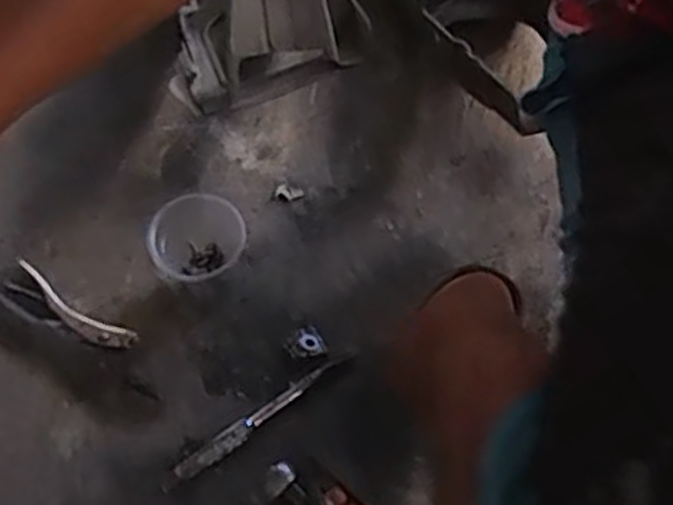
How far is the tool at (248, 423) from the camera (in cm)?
68.3
